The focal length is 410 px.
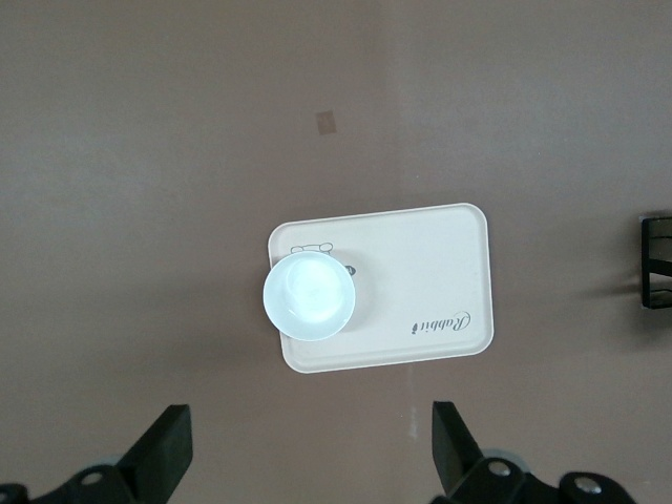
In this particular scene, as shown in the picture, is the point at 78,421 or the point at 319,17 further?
the point at 78,421

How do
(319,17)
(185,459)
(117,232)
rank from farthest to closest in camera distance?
1. (117,232)
2. (319,17)
3. (185,459)

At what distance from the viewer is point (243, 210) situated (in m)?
0.57

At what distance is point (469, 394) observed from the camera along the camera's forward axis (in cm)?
60.4

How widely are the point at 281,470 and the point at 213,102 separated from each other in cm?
54.8

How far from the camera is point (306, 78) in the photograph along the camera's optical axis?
545 mm

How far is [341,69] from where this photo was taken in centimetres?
54.4

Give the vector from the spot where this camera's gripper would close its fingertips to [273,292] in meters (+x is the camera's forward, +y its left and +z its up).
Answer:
(0.379, 0.077, 0.014)

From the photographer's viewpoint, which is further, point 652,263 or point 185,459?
point 652,263

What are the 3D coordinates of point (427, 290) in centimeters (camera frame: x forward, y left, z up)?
(58.1, -12.6, -4.8)

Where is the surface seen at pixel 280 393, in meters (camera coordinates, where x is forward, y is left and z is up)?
(0.603, 0.087, -0.203)

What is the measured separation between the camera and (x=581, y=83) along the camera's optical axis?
546 millimetres

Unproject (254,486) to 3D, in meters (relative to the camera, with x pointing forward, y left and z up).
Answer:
(0.622, 0.130, -0.354)

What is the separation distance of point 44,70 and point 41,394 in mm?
461

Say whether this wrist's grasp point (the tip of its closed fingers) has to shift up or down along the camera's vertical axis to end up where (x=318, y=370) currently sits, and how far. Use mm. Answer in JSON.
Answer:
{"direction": "down", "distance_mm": 104}

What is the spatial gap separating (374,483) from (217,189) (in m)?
0.50

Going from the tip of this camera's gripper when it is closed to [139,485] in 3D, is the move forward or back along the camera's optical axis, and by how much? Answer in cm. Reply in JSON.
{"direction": "back", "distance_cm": 5.2}

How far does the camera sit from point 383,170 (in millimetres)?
561

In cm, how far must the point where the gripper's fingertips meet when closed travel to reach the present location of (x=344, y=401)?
46.7

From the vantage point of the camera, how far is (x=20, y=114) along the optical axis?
21.63 inches

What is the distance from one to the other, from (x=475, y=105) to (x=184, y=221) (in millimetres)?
431

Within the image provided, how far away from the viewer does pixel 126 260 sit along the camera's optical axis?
1.891 feet

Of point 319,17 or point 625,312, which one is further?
point 625,312

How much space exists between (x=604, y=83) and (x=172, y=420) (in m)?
0.65

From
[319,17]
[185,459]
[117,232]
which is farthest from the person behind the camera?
[117,232]

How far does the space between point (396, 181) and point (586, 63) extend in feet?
0.98

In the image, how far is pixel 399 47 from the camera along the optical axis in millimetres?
540
